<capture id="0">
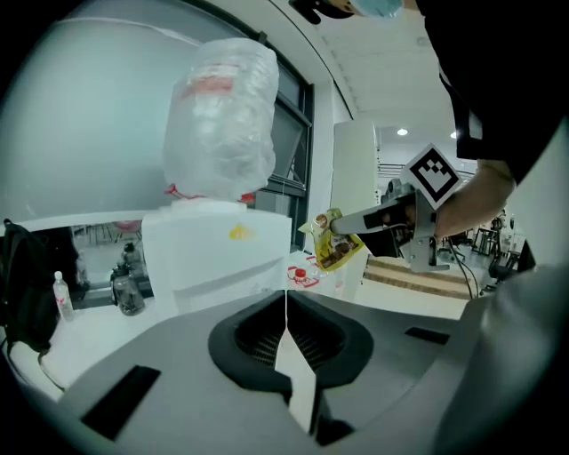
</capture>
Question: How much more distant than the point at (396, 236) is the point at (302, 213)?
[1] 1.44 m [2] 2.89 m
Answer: [1]

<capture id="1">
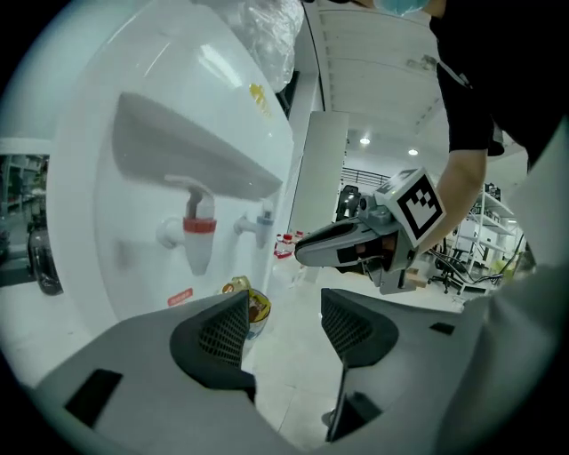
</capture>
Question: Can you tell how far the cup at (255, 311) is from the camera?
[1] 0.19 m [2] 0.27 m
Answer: [1]

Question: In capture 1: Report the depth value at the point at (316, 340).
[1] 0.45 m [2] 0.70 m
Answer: [2]

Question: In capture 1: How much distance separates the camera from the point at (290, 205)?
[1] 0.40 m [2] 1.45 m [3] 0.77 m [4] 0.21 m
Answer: [2]

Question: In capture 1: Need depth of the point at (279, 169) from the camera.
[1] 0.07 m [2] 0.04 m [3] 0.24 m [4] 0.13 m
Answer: [3]

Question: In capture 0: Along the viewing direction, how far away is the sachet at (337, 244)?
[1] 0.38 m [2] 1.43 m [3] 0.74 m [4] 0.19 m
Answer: [4]

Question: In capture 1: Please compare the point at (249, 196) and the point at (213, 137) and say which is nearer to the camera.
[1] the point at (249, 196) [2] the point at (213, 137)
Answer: [2]

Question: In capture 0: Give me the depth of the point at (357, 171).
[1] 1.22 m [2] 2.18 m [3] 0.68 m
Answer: [1]

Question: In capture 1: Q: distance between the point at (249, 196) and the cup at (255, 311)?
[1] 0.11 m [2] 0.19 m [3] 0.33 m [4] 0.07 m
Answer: [2]

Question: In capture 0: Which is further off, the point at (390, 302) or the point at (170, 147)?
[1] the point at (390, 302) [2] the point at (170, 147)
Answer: [1]

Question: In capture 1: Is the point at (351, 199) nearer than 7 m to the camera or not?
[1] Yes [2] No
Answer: [1]

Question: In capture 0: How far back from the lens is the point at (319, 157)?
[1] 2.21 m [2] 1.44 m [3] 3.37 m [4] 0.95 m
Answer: [2]

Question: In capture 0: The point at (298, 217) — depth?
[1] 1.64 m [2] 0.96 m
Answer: [1]

